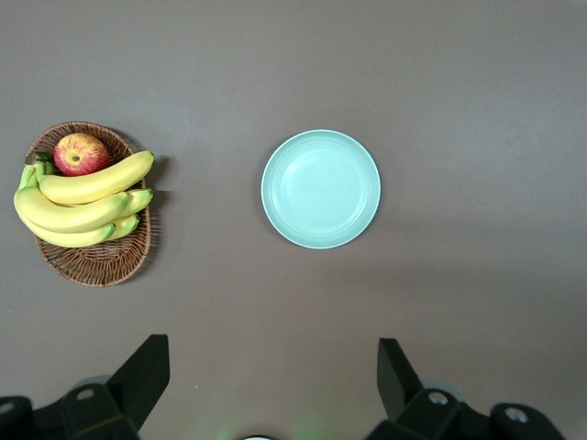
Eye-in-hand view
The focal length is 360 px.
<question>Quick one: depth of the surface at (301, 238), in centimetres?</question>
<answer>61.2 centimetres</answer>
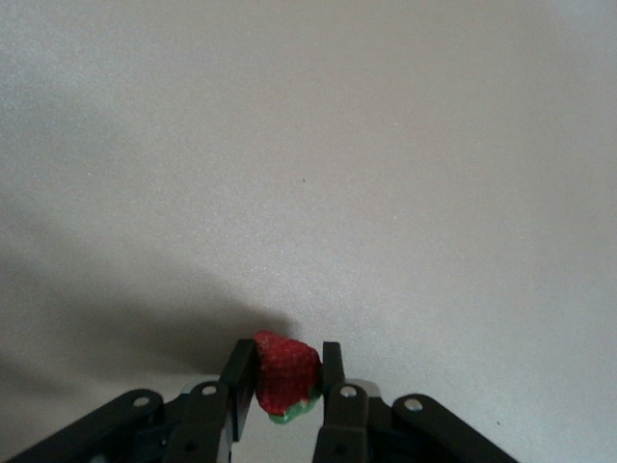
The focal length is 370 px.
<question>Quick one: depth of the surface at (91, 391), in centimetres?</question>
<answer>13.5 centimetres</answer>
